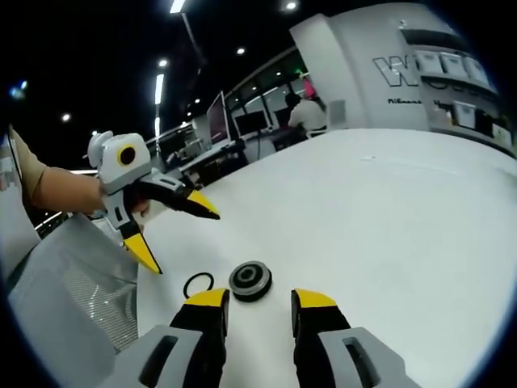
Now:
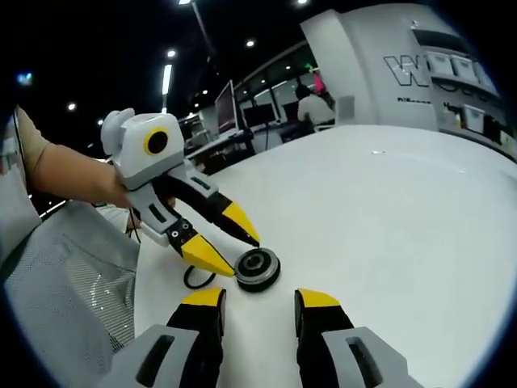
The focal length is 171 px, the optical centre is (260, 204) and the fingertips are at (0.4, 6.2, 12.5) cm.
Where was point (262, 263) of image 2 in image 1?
[255, 276]
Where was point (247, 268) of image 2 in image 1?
[241, 280]
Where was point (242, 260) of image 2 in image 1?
[236, 273]
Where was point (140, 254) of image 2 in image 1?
[140, 266]
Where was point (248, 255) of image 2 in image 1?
[241, 268]
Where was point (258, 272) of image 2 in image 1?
[251, 283]
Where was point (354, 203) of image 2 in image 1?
[345, 211]
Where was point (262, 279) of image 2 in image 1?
[255, 290]
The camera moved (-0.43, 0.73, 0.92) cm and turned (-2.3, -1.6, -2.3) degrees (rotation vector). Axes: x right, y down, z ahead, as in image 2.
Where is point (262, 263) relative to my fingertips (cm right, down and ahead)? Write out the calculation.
In image 1: (255, 276)
Lens distortion: small
Corrected for the turn = (255, 276) rotated by (2.3, 1.6, 2.3) degrees = (257, 268)
Disparity in x = 257 - 262 = -5 px, too small to triangulate
Estimated depth ≈ 14.3 cm
Right of the camera ≈ 0.2 cm
Down from the camera ≈ 5.2 cm
Offset = (right, down, depth) - fingertips = (0.2, 5.2, 14.3) - (0.4, 6.2, 12.5) = (-0.2, -1.0, 1.8) cm
Between the fingers? no
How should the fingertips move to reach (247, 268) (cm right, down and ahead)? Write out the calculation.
In image 1: (241, 280)
Lens distortion: small
Corrected for the turn = (241, 280) rotated by (2.3, 1.6, 2.3) degrees = (243, 271)
Disparity in x = 243 - 247 = -4 px, too small to triangulate
Estimated depth ≈ 14.4 cm
Right of the camera ≈ -1.2 cm
Down from the camera ≈ 5.7 cm
Offset = (right, down, depth) - fingertips = (-1.2, 5.7, 14.4) - (0.4, 6.2, 12.5) = (-1.6, -0.5, 1.9) cm
Between the fingers? no
